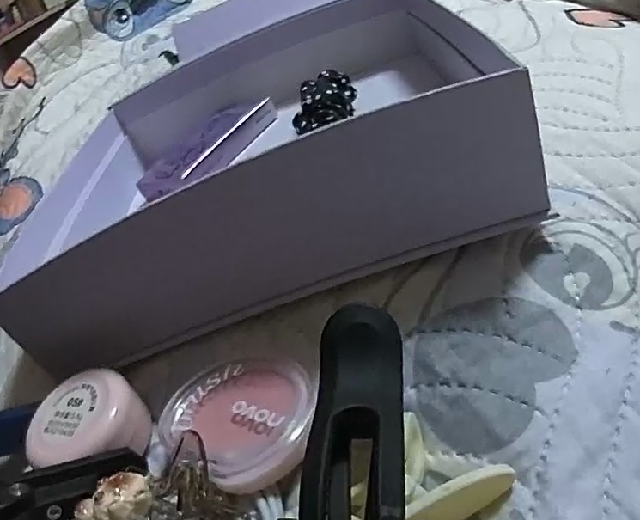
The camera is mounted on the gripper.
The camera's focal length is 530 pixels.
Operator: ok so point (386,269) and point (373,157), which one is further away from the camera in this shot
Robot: point (386,269)
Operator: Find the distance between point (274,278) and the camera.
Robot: approximately 7.5 inches
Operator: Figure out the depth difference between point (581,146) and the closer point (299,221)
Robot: approximately 1.6 inches
